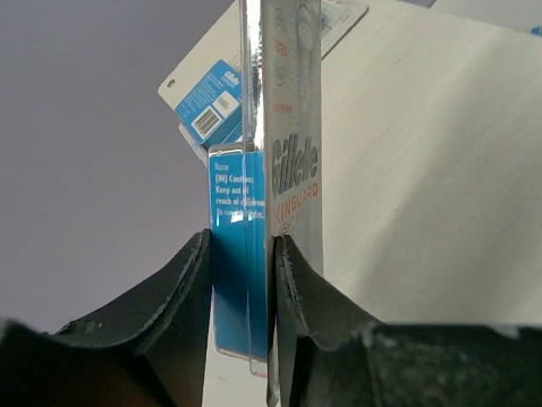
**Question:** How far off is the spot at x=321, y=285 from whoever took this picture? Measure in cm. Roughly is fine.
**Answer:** 10 cm

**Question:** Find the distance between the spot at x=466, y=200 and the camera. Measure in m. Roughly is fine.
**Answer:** 0.25 m

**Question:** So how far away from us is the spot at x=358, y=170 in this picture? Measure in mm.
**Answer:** 303 mm

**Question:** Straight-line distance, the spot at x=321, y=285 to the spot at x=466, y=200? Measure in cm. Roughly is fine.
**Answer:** 18 cm

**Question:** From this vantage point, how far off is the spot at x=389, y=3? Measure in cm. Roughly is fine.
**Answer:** 36 cm

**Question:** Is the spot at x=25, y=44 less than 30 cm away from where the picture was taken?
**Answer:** no

